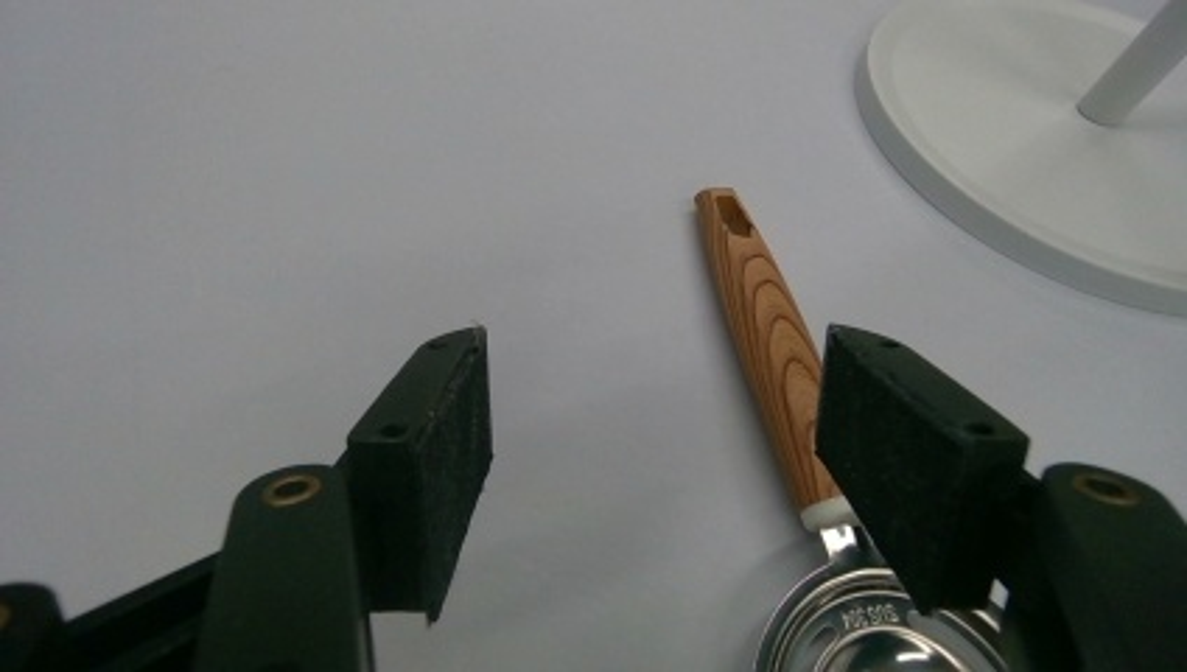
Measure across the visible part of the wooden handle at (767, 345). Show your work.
Real span ≈ 2.1 cm
Endpoints: (739, 356), (807, 331)
Apparent span = √((807 − 739)² + (356 − 331)²) = 72 px
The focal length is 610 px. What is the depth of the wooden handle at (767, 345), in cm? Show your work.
Depth = focal length × real span ÷ apparent span = 610 × 2.1 ÷ 72 = 17.8 cm
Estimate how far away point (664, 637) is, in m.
0.14
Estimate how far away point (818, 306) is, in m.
0.20
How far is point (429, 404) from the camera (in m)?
0.08
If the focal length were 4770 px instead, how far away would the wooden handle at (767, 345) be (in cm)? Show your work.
Depth = focal length × real span ÷ apparent span = 4770 × 2.1 ÷ 72 = 139.1 cm
